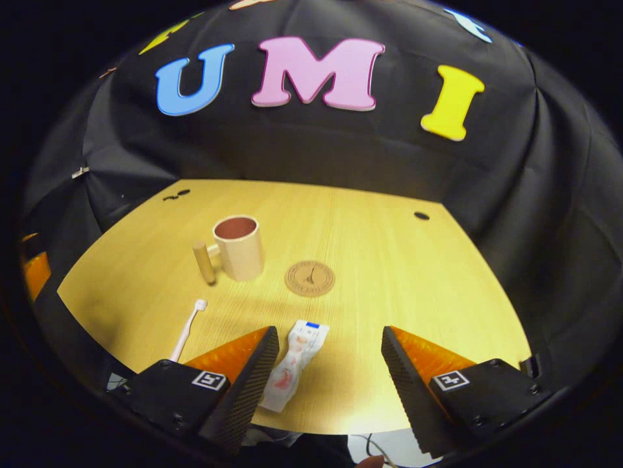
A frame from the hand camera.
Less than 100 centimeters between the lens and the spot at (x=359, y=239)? yes
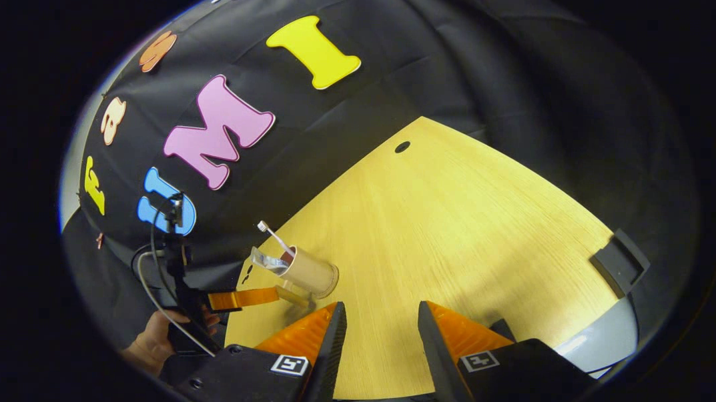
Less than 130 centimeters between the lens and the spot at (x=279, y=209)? yes
